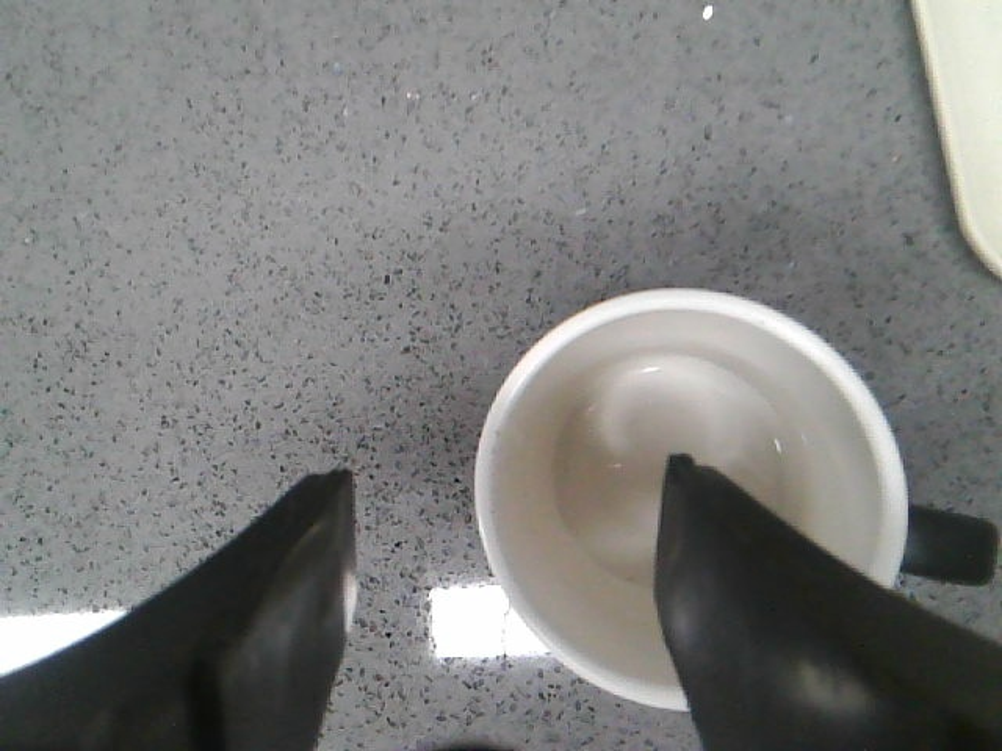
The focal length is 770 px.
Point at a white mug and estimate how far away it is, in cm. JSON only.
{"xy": [655, 374], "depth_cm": 26.1}
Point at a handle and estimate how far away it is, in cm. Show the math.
Pixel: (951, 546)
Endpoints: (944, 581), (956, 513)
Apparent size = √((956 - 944)² + (581 - 513)²) = 69 px
Physical size ≈ 2.1 cm
Depth = focal length × physical size / apparent size = 770 × 2.1 / 69 = 23.4 cm
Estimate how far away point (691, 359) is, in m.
0.256
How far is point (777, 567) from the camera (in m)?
0.086
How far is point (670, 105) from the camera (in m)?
0.280
